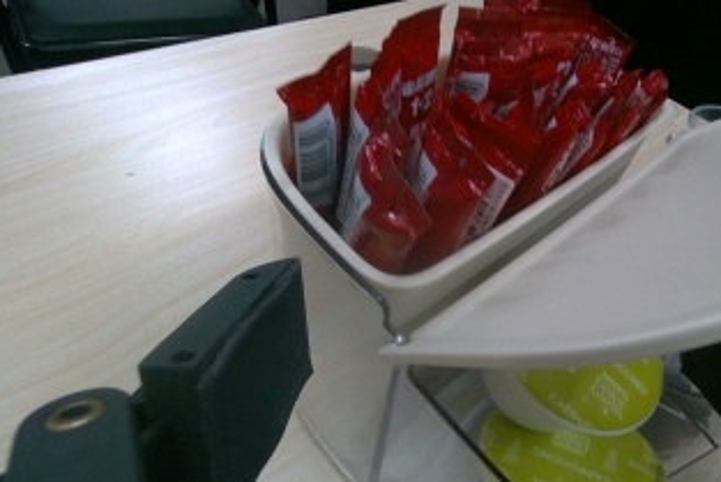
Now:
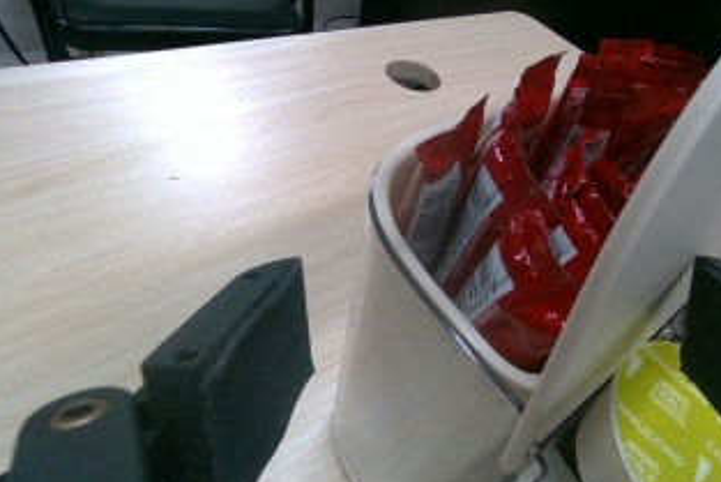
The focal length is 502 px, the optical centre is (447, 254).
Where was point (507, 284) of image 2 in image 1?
[366, 200]
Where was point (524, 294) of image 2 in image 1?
[378, 204]
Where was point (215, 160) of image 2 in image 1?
[170, 154]
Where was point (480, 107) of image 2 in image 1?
[345, 55]
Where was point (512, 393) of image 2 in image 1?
[377, 292]
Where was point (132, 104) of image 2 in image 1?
[87, 110]
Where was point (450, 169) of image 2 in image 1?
[319, 110]
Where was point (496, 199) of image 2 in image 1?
[365, 134]
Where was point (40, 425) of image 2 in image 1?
on the gripper
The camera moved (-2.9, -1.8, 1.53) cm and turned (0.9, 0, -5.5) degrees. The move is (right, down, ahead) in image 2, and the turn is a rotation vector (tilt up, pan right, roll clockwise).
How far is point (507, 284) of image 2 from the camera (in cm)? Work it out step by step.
Same point in image 1: (366, 200)
Lens distortion: small
With the camera's turn undone = (366, 200) rotated by (-0.9, 0, 5.5) degrees = (371, 200)
Disparity in x = 371 - 507 = -136 px
Pixels from centre = 371 - 447 = -76 px
Depth = (focal length × move right - pixels from centre × move ahead) / disparity = (502 × (-2.9) - (-76) × 1.53) / (-136) = (-1455.8 - (-116.28)) / (-136) = -1339.52 / (-136) = 9.8 cm
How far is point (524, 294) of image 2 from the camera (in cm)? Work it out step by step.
Same point in image 1: (378, 204)
Lens distortion: small
With the camera's turn undone = (378, 204) rotated by (-0.9, 0, 5.5) degrees = (383, 206)
Disparity in x = 383 - 524 = -141 px
Pixels from centre = 383 - 447 = -64 px
Depth = (focal length × move right - pixels from centre × move ahead) / disparity = (502 × (-2.9) - (-64) × 1.53) / (-141) = (-1455.8 - (-97.92)) / (-141) = -1357.88 / (-141) = 9.6 cm
